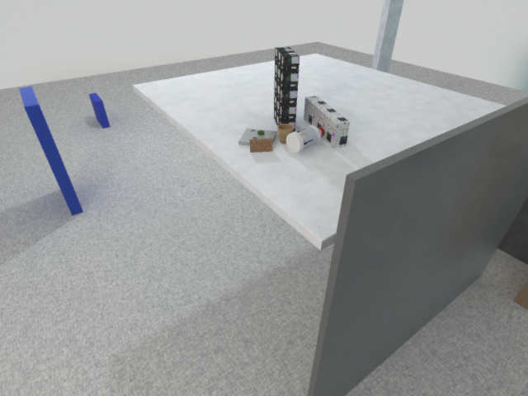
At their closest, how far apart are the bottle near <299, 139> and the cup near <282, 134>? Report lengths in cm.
1.3

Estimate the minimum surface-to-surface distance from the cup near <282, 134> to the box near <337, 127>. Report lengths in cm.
10.0

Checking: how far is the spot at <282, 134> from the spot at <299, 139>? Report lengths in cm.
8.2

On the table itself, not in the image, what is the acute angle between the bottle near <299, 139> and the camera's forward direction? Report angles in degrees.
49

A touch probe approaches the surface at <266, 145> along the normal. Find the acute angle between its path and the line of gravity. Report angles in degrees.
90

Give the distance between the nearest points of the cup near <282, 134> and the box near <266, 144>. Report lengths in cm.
4.5

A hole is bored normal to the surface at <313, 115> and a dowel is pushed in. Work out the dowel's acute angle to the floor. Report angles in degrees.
0

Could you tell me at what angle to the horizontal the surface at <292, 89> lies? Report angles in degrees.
90

